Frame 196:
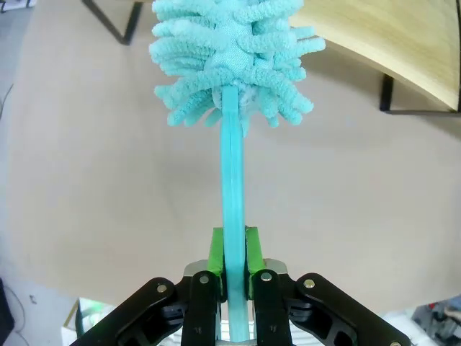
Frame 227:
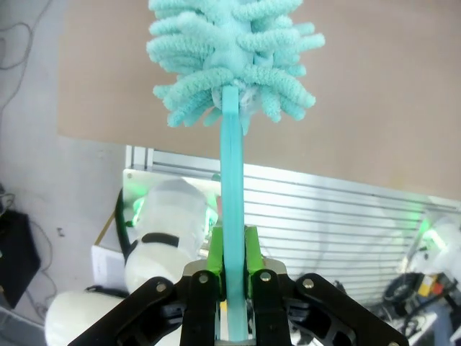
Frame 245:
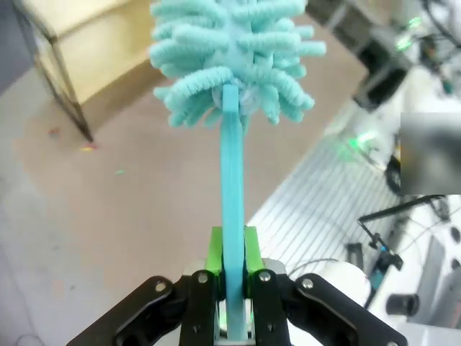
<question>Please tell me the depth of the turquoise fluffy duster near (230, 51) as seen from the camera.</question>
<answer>0.112 meters</answer>
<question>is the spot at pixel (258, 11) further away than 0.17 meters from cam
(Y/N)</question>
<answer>N</answer>
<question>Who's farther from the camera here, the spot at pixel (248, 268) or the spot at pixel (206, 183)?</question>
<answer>The spot at pixel (206, 183)</answer>
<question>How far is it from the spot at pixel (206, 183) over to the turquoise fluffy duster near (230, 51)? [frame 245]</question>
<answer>0.554 meters</answer>
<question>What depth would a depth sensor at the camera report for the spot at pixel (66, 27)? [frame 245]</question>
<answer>0.292 meters</answer>
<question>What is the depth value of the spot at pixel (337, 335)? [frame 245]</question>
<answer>0.078 meters</answer>
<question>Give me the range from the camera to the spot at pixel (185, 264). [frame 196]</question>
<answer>0.366 meters</answer>
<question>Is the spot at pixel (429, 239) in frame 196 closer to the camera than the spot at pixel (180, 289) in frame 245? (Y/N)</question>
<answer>N</answer>
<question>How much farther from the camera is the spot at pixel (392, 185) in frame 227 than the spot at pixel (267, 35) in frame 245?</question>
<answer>0.352 meters</answer>
